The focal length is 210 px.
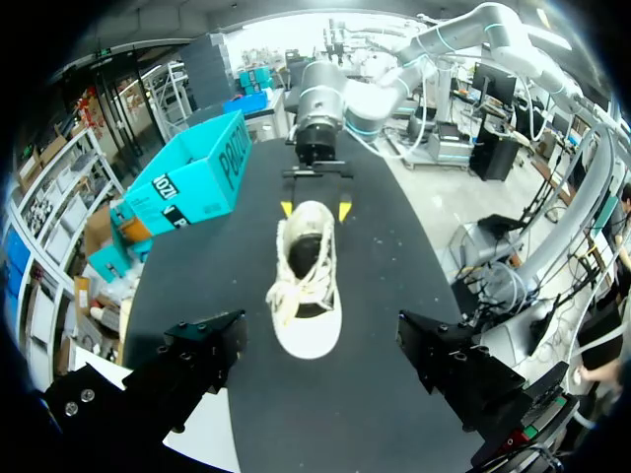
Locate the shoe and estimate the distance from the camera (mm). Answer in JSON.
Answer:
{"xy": [306, 286], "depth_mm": 250}

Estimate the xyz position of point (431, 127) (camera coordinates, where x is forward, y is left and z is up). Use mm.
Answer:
(1893, -1222, 1344)

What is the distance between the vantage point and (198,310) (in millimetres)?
316

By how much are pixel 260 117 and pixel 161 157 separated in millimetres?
875

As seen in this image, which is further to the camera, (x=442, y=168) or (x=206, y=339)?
(x=442, y=168)

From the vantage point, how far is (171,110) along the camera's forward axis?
95.64 inches

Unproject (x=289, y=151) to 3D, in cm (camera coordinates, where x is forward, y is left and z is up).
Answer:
(63.0, 11.7, 30.6)

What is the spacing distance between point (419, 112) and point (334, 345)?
2554 mm

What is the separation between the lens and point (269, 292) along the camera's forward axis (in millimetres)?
266

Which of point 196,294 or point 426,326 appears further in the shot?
point 196,294

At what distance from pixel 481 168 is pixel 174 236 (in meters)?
2.47

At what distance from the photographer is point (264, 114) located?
1.15 m

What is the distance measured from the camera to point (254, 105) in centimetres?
117.0

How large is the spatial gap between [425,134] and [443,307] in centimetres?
238.1

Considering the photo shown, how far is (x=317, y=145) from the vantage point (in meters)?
0.31

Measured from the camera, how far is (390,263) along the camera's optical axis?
0.35 m

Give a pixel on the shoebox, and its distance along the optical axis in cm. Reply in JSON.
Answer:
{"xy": [192, 182], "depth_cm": 37.2}

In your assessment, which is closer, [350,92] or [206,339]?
[206,339]

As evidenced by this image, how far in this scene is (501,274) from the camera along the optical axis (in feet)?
2.45
